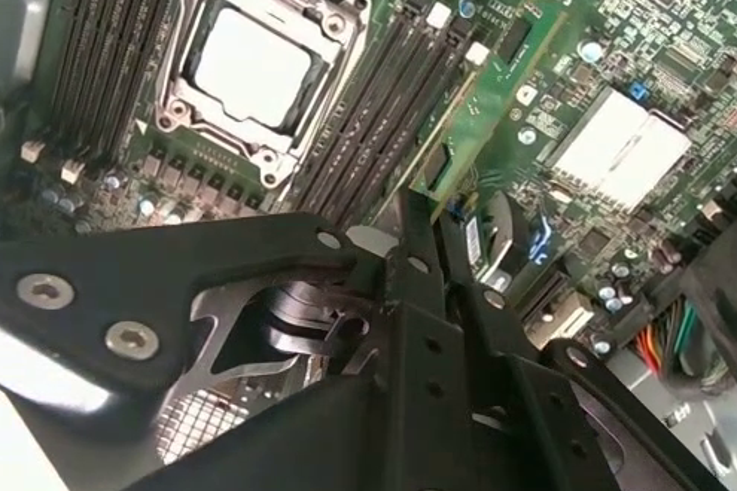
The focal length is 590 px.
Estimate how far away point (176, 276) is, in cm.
8.8
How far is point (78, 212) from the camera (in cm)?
31.5
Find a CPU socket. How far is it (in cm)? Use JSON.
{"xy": [264, 54], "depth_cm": 25.3}
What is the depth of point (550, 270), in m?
0.300
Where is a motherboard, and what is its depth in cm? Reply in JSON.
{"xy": [591, 94], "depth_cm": 25.6}
